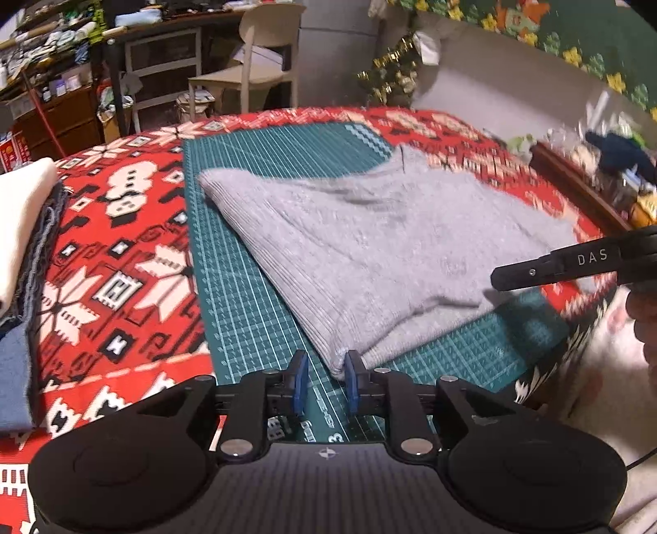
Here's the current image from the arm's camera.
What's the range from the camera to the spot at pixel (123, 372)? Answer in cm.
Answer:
The spot at pixel (123, 372) appears at a camera distance of 16.3 cm.
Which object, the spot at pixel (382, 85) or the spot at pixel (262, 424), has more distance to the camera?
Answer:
Between the spot at pixel (382, 85) and the spot at pixel (262, 424), the more distant from the lens is the spot at pixel (382, 85).
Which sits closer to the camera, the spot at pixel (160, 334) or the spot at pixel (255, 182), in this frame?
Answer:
Weighing the spot at pixel (160, 334) against the spot at pixel (255, 182) for camera distance, the nearer is the spot at pixel (160, 334).
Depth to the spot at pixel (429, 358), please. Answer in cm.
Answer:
The distance between the lens and the spot at pixel (429, 358) is 19.9 cm.
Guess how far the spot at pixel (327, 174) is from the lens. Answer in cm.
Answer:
Seen from the camera, the spot at pixel (327, 174) lies at a depth of 34.2 cm.
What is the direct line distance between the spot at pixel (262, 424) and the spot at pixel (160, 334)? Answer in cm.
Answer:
The distance separating the spot at pixel (262, 424) and the spot at pixel (160, 334) is roughly 15.3 cm.
